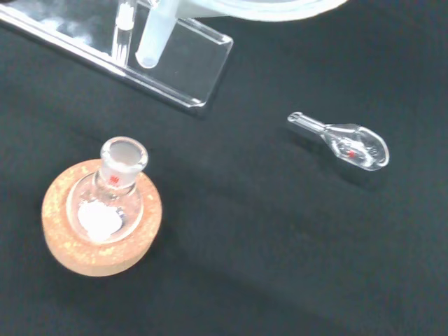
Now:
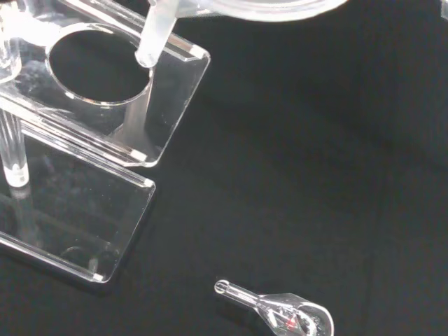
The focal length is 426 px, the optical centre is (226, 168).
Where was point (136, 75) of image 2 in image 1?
out of view
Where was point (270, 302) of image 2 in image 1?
[335, 129]
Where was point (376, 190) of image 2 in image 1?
[414, 65]
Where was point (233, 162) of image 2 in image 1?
[292, 33]
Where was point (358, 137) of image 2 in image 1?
[395, 24]
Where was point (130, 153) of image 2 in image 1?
out of view
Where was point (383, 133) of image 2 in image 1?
[416, 23]
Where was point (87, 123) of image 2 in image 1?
out of view
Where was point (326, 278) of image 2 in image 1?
[377, 124]
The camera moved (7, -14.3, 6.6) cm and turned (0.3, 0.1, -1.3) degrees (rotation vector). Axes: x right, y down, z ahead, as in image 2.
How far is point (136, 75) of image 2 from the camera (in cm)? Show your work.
Same point in image 1: out of view, so can't triangulate
Estimated depth ≈ 42.4 cm
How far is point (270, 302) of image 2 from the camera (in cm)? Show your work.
Same point in image 1: (335, 129)
Lens distortion: small
With the camera's turn undone = (335, 129) rotated by (-0.3, -0.1, 1.3) degrees = (335, 134)
Parallax in y = 134 - 302 = -168 px
Pixels from centre = 134 - 168 = -34 px
Depth = (focal length · move down - pixels from centre · move ahead) / parallax = (426 · (-14.3) - (-34) · 6.6) / (-168) = (-6091.8 - (-224.4)) / (-168) = -5867.4 / (-168) = 34.9 cm
